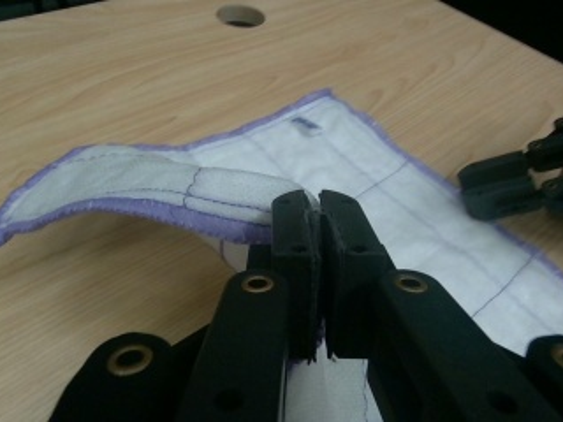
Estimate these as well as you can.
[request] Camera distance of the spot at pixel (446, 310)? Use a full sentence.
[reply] The distance between the lens and the spot at pixel (446, 310) is 2.5 inches.
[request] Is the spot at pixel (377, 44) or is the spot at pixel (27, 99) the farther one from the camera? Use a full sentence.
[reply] Between the spot at pixel (377, 44) and the spot at pixel (27, 99), the more distant from the lens is the spot at pixel (377, 44).
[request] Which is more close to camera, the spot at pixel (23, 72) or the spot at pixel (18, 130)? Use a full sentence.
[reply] Comparing the spot at pixel (23, 72) and the spot at pixel (18, 130), the smaller distance from the camera belongs to the spot at pixel (18, 130).
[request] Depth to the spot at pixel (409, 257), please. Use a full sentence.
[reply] The range from the camera to the spot at pixel (409, 257) is 8.3 inches.
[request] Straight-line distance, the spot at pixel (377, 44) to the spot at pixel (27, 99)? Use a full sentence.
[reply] The spot at pixel (377, 44) and the spot at pixel (27, 99) sit about 12.2 inches from each other.
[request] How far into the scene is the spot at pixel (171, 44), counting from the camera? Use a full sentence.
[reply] Seen from the camera, the spot at pixel (171, 44) lies at a depth of 13.1 inches.
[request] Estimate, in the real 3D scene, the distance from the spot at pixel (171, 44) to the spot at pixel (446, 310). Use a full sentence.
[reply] Measured in 3D, the distance from the spot at pixel (171, 44) to the spot at pixel (446, 310) is 13.3 inches.
